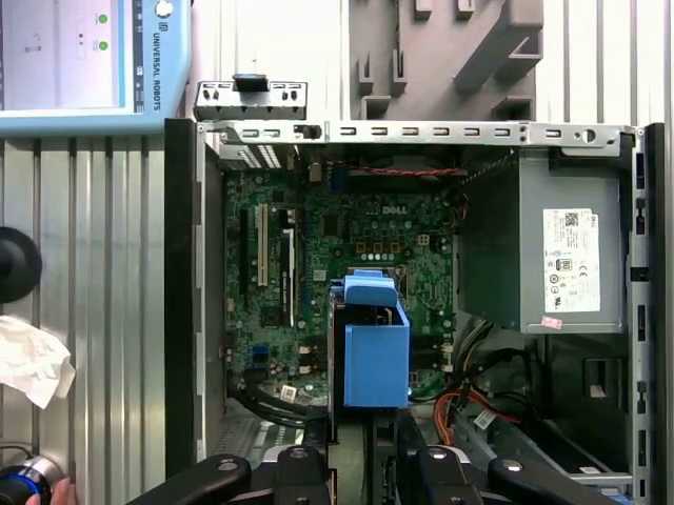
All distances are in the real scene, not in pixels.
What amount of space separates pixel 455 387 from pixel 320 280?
0.18 metres

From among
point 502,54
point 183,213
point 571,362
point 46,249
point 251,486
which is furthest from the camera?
point 46,249

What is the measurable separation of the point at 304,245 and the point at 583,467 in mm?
313

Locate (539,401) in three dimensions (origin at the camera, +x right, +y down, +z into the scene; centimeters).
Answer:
(21.9, 15.6, 44.8)

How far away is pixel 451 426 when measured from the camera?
42.8 cm

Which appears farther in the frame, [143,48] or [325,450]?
[143,48]

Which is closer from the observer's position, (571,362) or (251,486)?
(251,486)

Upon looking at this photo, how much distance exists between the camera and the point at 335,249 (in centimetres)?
44.6

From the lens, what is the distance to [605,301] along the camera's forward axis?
31.1cm

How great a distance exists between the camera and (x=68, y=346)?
454 millimetres

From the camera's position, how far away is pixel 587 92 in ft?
1.56

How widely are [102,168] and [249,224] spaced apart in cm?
17.9

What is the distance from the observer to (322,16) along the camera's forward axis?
466mm

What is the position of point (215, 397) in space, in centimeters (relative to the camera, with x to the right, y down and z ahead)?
(-12.2, 14.0, 41.6)

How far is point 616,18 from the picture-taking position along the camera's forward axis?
1.564 feet

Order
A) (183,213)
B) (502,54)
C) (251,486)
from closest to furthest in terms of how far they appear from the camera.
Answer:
(251,486)
(183,213)
(502,54)

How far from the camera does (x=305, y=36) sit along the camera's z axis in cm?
46.5

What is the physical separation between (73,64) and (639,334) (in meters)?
0.57

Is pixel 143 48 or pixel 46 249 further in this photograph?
pixel 46 249

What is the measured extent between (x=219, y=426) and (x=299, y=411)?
0.10 meters

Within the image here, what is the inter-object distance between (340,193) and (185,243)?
0.20 m

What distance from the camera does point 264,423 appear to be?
425 mm

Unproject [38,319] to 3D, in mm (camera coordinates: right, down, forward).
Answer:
(-331, 68, 455)
